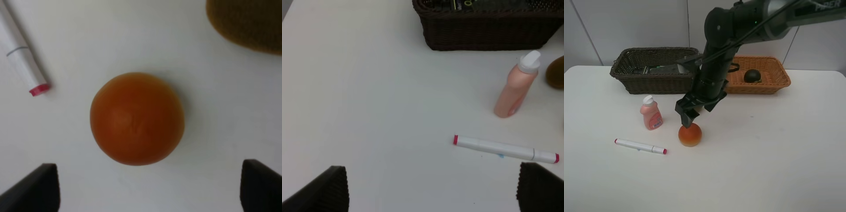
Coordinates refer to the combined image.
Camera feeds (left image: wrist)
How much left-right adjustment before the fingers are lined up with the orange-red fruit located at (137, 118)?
0.6 centimeters left.
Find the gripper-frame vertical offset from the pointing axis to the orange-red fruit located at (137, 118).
0.7 centimeters up.
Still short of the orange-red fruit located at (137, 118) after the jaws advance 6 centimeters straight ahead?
No.
